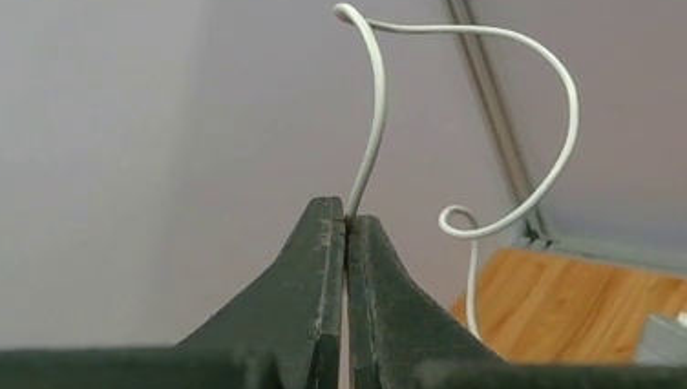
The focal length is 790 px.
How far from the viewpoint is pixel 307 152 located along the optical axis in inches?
36.91

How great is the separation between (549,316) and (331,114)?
15.69 inches

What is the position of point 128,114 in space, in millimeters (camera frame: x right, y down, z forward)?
(-211, -80, 774)

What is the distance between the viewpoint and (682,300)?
98.6cm

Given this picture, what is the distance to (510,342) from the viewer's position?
3.426 feet

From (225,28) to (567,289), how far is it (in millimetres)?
582

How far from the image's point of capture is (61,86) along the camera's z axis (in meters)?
0.724

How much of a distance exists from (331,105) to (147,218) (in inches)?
10.75

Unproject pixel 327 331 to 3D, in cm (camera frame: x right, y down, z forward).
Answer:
(-0.2, 1.5, 9.2)

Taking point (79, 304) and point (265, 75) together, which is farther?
point (265, 75)

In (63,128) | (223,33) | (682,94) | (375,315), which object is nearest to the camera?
(375,315)

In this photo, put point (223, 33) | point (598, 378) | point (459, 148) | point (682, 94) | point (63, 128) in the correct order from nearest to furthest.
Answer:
point (598, 378)
point (63, 128)
point (223, 33)
point (682, 94)
point (459, 148)

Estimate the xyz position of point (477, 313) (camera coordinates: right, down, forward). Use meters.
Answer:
(0.187, 0.163, 1.115)

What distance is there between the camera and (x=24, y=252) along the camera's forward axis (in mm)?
720

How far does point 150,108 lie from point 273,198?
0.187 m

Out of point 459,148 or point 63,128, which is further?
point 459,148

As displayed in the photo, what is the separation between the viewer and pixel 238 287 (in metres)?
0.889

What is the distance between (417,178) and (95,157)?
466mm

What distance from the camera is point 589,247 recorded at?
1.175 m

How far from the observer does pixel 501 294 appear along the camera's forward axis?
1124 mm

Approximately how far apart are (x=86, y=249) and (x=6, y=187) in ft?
0.327

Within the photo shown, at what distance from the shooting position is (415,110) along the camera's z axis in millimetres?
1058

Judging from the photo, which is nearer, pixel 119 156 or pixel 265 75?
pixel 119 156
